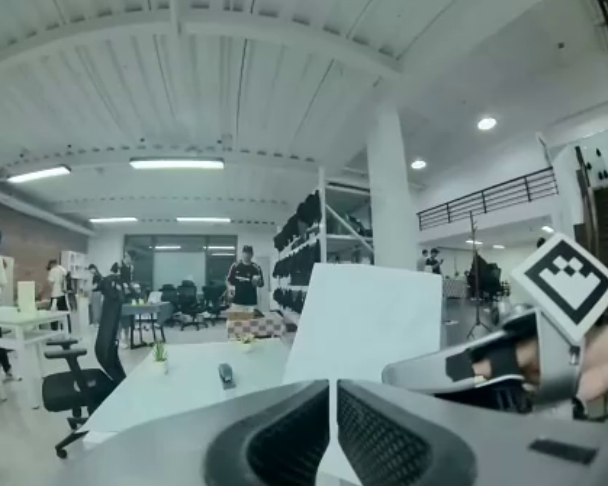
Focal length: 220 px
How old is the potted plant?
I can't tell the plant's age from a photo.
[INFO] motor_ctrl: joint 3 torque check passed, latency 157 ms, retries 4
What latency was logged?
157 ms
What's the depth of pixel x=481, y=206 in this frame?
5.45 m
which of pixel x=256, y=316 and pixel x=164, y=224 does the camera see from farther away
Pixel x=164, y=224
From the camera, how far is the sheet at x=364, y=318?
0.20 m
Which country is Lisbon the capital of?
Lisbon is the capital of Portugal.
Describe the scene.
This is a large, bright indoor workspace with a white ribbed ceiling, strip lights and several people standing in the background. In front is a pale table with a small plant and a stapler, and a white sheet is held up near the gripper. A black office chair stands to the left, and a railing runs along an upper level on the right.
Find how much deeper pixel x=260, y=222 is than pixel x=296, y=251 in this image.
3.93 m
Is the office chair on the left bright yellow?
No, it's black.
